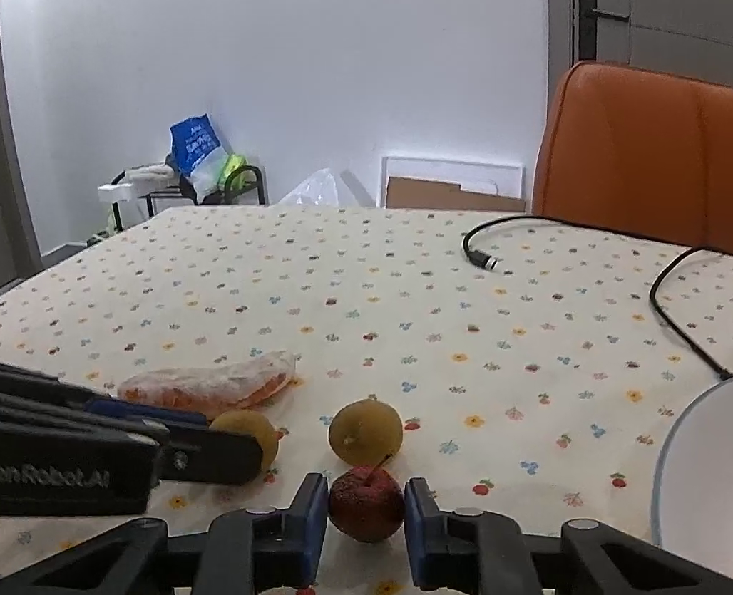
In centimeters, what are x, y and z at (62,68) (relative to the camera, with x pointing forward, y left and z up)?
(206.9, 142.8, 113.3)

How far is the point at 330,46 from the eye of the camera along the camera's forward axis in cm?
164.0

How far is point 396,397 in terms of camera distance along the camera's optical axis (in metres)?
0.239

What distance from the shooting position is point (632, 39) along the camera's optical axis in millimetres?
1274

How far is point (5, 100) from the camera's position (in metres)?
2.079

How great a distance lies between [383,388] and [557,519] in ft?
0.344

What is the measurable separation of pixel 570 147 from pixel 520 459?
0.380 metres

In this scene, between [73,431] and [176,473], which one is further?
[176,473]

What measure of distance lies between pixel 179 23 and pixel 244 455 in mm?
2080

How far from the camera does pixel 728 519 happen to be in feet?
0.465

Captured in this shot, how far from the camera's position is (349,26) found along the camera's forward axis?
158.9cm

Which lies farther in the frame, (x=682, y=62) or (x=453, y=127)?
(x=453, y=127)

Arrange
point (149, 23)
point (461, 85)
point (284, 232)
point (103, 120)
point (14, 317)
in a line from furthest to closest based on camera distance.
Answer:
point (103, 120) > point (149, 23) > point (461, 85) > point (284, 232) > point (14, 317)

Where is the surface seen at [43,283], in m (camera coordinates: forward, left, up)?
(0.401, 0.279, 0.020)

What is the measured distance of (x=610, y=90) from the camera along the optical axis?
1.652 feet

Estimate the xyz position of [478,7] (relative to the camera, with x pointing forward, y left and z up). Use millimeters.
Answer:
(1423, -333, 891)

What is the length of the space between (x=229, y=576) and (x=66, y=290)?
0.391 m

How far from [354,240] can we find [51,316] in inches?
9.55

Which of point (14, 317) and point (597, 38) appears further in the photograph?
point (597, 38)

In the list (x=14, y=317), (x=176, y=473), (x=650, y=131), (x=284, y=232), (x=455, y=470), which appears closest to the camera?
(x=176, y=473)

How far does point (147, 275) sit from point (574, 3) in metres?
1.458

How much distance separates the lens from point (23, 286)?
15.68 inches

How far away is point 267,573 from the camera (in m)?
0.087
